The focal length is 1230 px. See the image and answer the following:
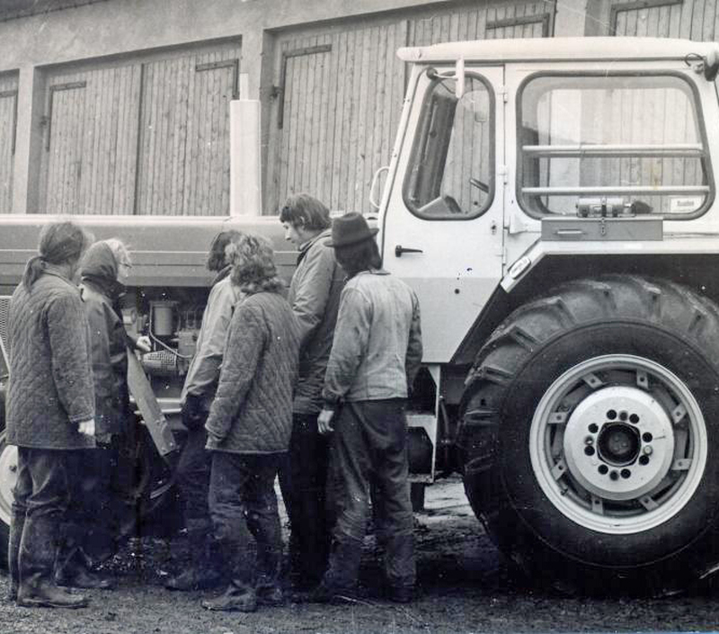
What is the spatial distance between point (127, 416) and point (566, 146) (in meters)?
2.58

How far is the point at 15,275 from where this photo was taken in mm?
7090

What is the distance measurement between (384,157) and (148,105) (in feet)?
11.6

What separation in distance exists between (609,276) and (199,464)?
7.03 feet

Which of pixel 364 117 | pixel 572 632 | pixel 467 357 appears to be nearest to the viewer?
pixel 572 632

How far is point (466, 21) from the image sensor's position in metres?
11.1

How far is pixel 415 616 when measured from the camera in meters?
5.39

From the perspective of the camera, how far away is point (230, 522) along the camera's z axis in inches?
217

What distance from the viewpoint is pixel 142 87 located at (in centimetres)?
1409

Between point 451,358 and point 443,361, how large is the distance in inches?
1.7

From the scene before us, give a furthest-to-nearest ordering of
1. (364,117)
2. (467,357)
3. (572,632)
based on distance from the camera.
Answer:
(364,117)
(467,357)
(572,632)

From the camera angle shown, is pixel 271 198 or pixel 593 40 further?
pixel 271 198

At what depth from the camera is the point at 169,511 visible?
22.4 feet

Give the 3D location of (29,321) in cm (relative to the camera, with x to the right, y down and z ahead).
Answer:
(-151, 2, 562)

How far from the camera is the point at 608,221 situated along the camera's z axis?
5.61 metres

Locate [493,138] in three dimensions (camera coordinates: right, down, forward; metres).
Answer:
(0.64, -0.85, 5.86)

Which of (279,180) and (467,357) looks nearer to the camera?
(467,357)

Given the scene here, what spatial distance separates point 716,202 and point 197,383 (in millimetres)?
2567

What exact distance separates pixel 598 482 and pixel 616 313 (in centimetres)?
75

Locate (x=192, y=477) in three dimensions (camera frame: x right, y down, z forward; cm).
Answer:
(-81, 77, 596)

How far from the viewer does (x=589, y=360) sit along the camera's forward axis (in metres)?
5.46

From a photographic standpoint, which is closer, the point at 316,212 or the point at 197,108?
the point at 316,212

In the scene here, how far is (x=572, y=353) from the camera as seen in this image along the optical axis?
5457 mm
